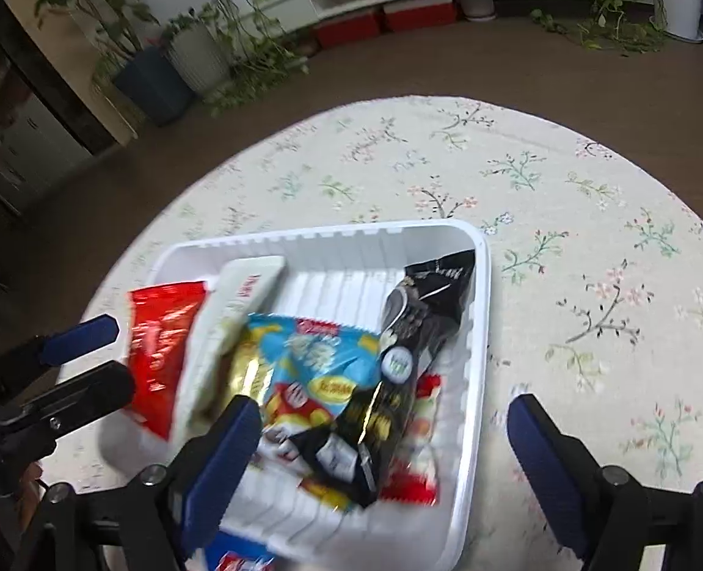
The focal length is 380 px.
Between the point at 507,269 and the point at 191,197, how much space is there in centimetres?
37.3

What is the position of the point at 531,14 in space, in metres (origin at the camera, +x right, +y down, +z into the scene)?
(0.771, -1.240, 1.212)

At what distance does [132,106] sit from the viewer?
7.210ft

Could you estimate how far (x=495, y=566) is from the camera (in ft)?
0.43

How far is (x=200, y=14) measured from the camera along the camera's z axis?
150.4 cm

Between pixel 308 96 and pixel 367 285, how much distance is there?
146.8 cm

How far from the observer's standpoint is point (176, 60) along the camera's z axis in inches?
65.26

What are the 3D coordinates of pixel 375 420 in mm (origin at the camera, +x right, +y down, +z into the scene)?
(10, 56, 148)

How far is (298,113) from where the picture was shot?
1405 mm

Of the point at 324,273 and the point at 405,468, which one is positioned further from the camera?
the point at 324,273

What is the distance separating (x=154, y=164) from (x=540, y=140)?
209.9cm

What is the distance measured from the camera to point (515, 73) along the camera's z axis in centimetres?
105.6

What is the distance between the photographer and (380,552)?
144mm

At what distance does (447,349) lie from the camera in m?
0.19

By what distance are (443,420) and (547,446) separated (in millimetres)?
103

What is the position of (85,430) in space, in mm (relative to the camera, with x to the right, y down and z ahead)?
(-272, 141, 287)

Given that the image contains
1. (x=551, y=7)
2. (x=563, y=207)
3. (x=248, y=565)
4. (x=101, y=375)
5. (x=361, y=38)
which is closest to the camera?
(x=101, y=375)

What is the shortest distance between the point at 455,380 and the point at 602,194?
0.17 m

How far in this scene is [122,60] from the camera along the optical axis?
1751mm

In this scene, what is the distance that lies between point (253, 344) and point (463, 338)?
0.385ft

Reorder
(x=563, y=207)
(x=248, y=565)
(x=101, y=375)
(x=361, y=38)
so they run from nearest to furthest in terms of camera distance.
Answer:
(x=101, y=375) → (x=248, y=565) → (x=563, y=207) → (x=361, y=38)

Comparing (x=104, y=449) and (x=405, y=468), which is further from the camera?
(x=104, y=449)
